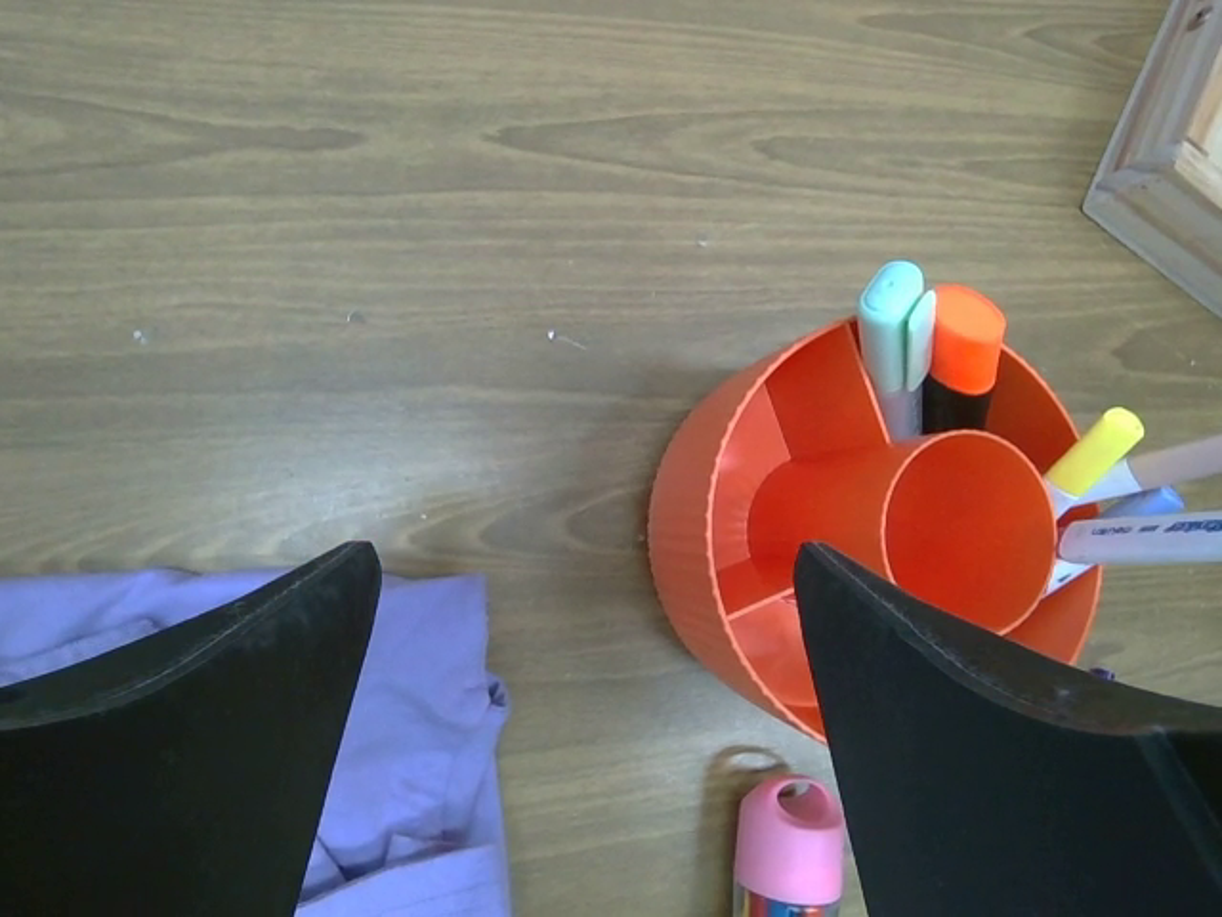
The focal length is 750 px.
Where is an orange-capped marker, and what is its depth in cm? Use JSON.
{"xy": [969, 325], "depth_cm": 22.6}
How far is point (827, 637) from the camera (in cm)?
13.0
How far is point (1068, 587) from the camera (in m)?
0.27
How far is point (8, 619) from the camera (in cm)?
24.8
